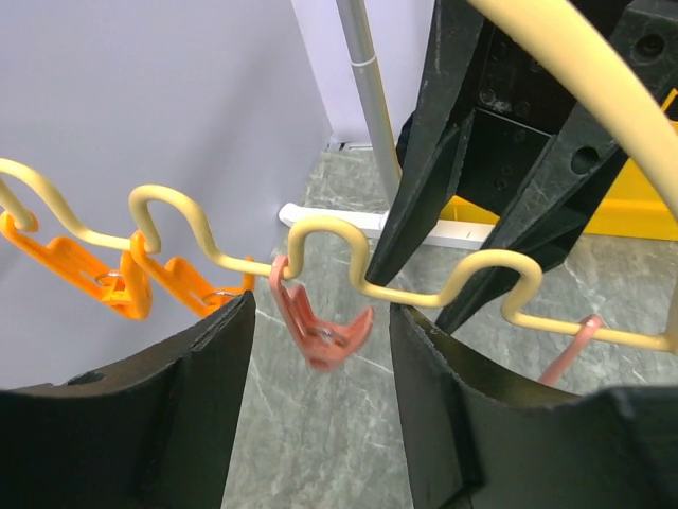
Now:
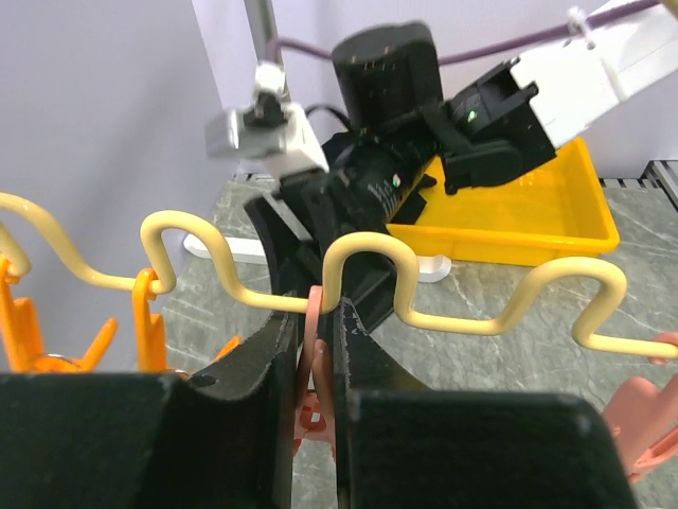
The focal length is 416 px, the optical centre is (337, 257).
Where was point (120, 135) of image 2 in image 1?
[217, 113]
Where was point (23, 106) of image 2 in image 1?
[133, 93]
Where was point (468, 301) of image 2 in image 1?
[578, 279]
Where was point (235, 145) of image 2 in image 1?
moved
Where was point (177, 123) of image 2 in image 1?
[270, 97]
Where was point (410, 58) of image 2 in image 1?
moved
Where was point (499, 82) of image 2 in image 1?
moved
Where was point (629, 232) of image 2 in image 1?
out of view
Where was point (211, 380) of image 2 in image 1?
on the gripper
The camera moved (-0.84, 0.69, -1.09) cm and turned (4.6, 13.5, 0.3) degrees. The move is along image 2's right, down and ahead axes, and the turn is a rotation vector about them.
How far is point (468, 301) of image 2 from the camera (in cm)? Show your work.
In image 1: (578, 279)
Lens distortion: small
With the camera's turn undone = (578, 279) rotated by (-4.6, -13.5, -0.3) degrees = (462, 308)
Parallax in y = 308 - 301 = 7 px, too small to triangulate
Estimated depth ≈ 51.6 cm
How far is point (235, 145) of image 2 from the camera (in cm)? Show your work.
In image 1: it moved, so can't triangulate
Estimated depth ≈ 25.7 cm
